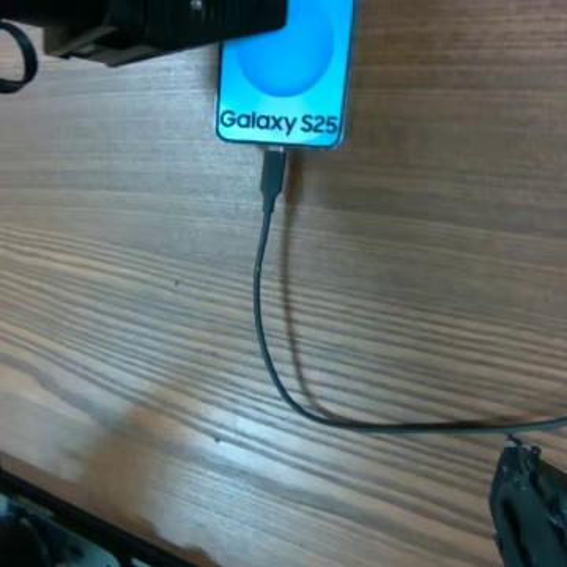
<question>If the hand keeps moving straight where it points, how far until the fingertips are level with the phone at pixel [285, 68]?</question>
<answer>Approx. 220 mm</answer>
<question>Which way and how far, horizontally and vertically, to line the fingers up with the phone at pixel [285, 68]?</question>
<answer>19 mm right; 62 mm up</answer>
